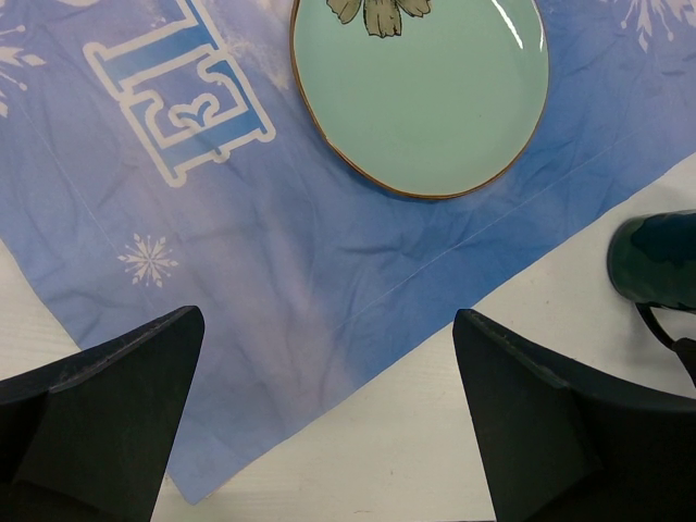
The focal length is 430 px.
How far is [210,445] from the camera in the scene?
0.286 metres

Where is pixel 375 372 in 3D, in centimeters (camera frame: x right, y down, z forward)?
(2.4, 7.8, 31.8)

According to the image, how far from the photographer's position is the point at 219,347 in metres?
0.283

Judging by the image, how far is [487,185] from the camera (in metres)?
0.333

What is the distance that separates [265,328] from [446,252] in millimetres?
147

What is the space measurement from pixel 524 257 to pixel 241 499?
286 millimetres

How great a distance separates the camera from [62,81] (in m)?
0.247

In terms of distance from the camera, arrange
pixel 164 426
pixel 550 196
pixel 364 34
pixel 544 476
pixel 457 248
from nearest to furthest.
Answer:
pixel 544 476
pixel 164 426
pixel 364 34
pixel 457 248
pixel 550 196

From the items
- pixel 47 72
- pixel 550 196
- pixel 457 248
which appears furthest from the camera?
pixel 550 196

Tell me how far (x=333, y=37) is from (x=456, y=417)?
30.0 cm

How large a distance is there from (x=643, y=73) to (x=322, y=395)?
1.291 ft

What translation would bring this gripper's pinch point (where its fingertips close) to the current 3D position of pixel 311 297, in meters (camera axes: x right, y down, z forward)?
(-0.017, 0.004, 0.149)

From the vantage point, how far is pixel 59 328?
0.257m

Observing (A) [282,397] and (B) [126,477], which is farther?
(A) [282,397]

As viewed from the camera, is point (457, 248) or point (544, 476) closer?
point (544, 476)

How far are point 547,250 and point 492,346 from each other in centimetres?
28.0

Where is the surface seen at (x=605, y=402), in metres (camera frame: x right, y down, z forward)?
(0.041, 0.021, 0.066)

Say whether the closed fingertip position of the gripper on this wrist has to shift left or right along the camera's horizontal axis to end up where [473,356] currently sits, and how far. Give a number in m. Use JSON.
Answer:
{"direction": "right", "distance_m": 0.045}

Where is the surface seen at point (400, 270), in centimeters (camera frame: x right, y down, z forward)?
(4.3, 0.2, 31.7)

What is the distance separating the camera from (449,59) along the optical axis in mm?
315

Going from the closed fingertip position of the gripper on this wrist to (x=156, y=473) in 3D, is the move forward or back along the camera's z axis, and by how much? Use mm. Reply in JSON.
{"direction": "back", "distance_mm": 35}

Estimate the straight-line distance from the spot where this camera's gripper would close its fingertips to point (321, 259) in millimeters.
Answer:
151

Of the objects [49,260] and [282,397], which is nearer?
[49,260]

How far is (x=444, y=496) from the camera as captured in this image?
0.346 meters

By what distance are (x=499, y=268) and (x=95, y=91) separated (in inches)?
12.16

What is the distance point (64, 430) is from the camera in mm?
77

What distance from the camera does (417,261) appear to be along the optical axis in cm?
32.1
